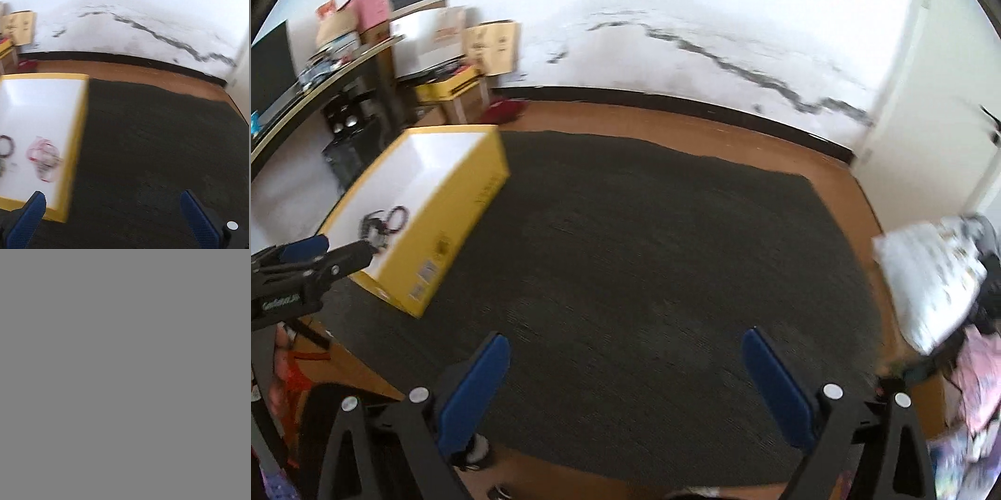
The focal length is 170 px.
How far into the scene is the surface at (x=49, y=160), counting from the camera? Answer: around 0.318 m
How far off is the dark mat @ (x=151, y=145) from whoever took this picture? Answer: around 0.403 m
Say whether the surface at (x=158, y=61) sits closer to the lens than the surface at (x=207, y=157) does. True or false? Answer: false
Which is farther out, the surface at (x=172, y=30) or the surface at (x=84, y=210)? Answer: the surface at (x=172, y=30)
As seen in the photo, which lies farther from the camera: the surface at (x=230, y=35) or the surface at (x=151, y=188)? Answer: the surface at (x=230, y=35)
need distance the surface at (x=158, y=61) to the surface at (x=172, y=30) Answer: around 0.379 m
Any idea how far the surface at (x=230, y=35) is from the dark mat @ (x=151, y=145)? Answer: around 1.840 m
